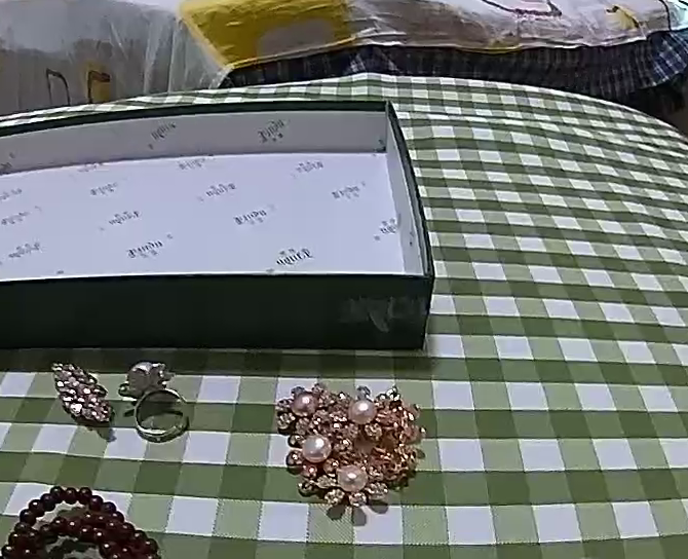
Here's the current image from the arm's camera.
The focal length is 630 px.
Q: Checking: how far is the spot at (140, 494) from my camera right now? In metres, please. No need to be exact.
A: 0.19
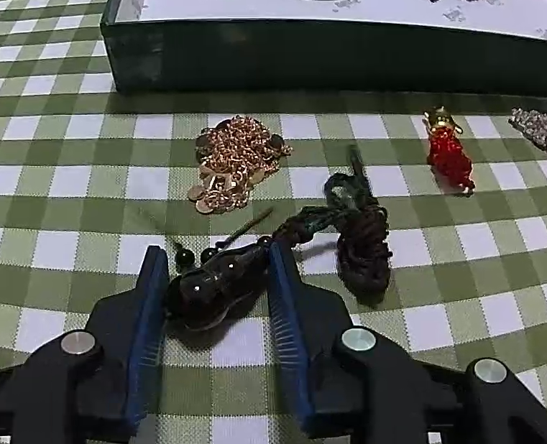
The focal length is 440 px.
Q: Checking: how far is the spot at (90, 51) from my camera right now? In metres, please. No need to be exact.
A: 0.19
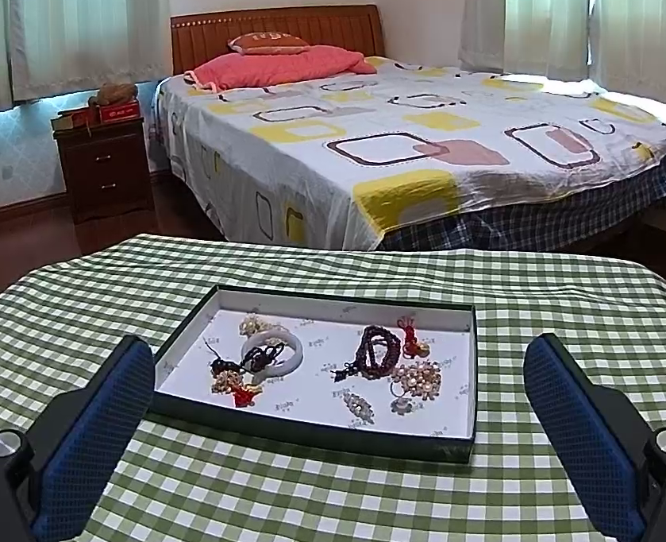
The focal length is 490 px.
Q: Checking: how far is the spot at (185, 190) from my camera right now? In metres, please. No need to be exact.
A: 2.57
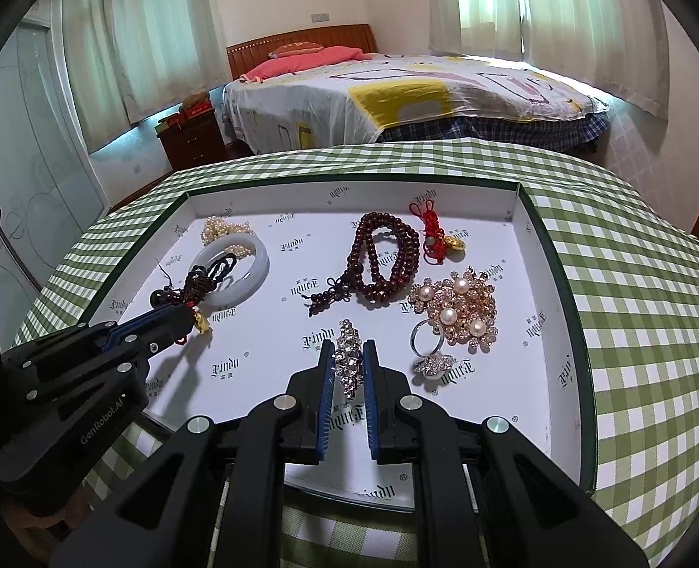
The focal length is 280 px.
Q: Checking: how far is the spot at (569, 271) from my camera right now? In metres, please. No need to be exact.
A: 0.16
